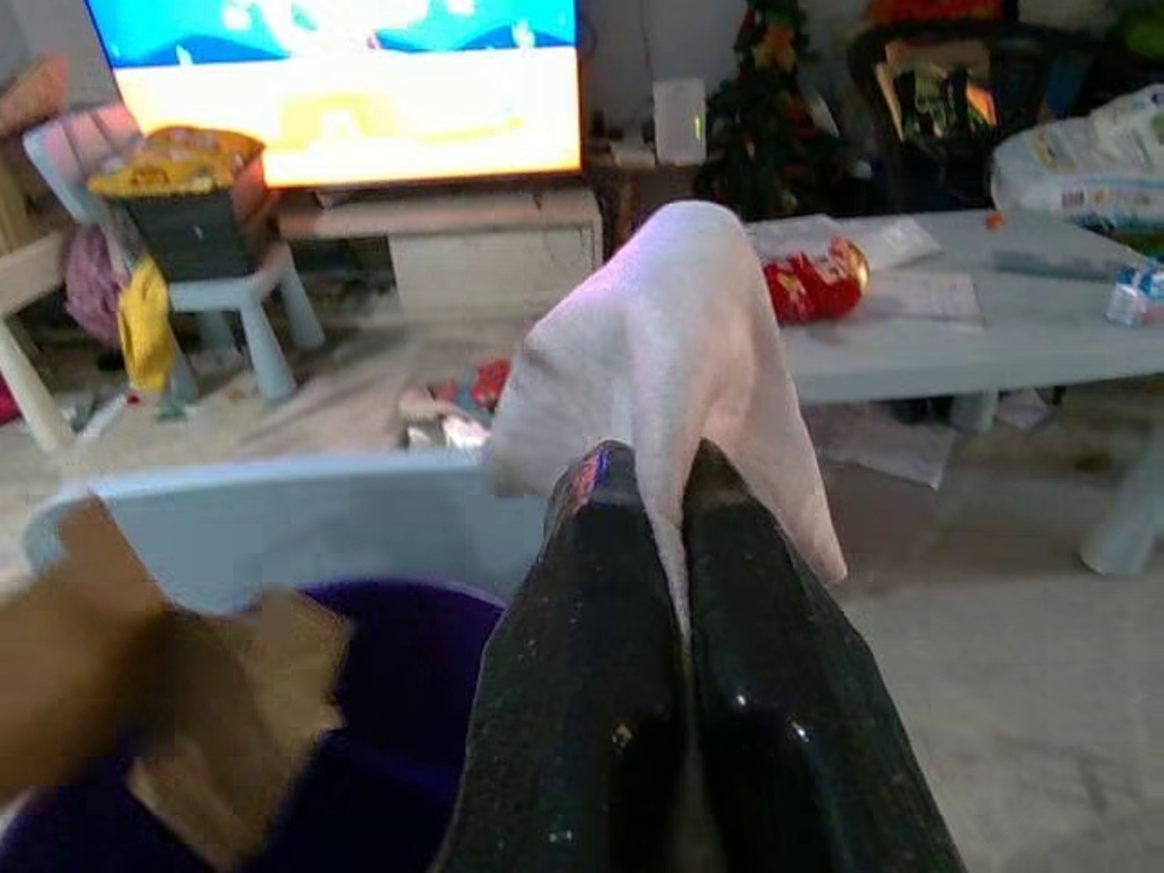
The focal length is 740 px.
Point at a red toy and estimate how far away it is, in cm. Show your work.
Pixel: (810, 290)
Endpoints: (810, 257), (832, 317)
Apparent size = sqrt((832 - 810)^2 + (317 - 257)^2) = 64 px
Actual size ≈ 8.1 cm
Distance = focal length * actual size / apparent size = 740 * 8.1 / 64 = 93.7 cm
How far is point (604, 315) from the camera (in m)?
0.10
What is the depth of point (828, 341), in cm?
93.3
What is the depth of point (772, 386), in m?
0.12
